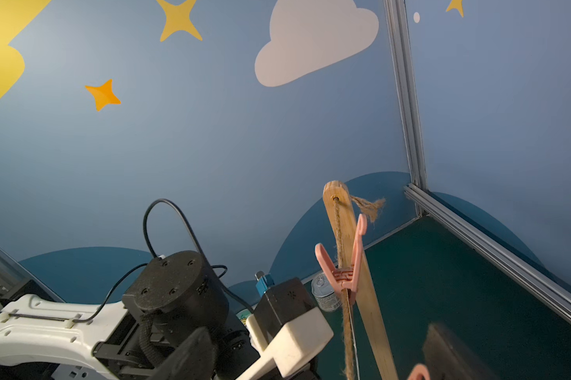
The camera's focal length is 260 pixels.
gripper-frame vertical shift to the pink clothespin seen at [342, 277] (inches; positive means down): 2
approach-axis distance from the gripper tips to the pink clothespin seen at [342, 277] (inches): 3
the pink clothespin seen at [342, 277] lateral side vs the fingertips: right
